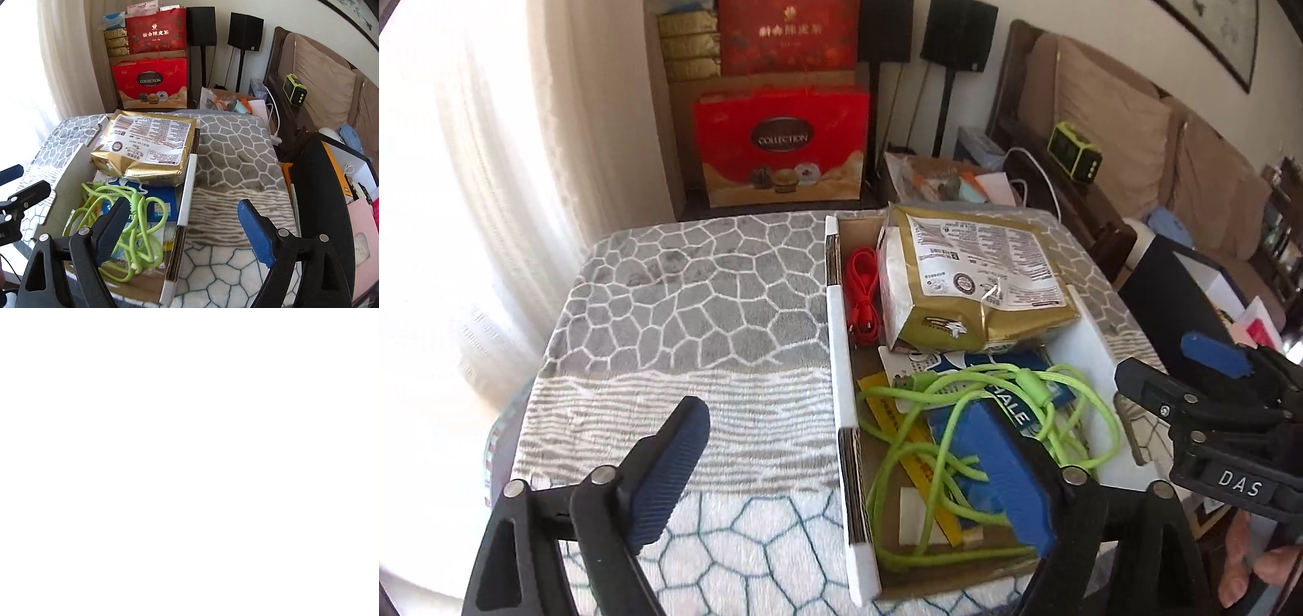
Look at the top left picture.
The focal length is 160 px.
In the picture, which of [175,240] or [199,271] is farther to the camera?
[199,271]

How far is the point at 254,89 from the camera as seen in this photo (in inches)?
33.78

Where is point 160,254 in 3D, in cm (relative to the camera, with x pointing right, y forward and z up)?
(-3.1, 14.7, -11.2)

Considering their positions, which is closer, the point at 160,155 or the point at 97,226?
the point at 97,226

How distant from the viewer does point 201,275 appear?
146mm

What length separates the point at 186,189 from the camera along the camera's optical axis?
16.9 cm

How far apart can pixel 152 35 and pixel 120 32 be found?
0.172 metres

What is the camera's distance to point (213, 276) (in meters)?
0.144

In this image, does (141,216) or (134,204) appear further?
(134,204)

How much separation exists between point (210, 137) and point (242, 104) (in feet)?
1.568

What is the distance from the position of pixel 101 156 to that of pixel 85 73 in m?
0.506

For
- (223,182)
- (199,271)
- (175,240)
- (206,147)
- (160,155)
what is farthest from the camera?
(206,147)

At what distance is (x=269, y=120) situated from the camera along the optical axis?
27.07 inches

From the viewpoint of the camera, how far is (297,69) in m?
0.617

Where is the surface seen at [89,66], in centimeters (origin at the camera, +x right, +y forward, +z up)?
(-39.1, 45.7, 34.9)

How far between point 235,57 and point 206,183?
956 millimetres

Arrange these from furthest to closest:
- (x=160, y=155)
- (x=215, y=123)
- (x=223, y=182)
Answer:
(x=215, y=123), (x=223, y=182), (x=160, y=155)

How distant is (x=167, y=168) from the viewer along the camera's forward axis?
7.56 inches

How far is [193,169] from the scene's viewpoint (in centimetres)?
18.8

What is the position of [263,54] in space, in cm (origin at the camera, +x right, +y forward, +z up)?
(50.2, 82.8, 67.0)

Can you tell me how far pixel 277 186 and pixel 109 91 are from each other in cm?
80.8

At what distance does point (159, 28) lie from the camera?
20.53 inches

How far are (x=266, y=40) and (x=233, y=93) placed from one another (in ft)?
1.728
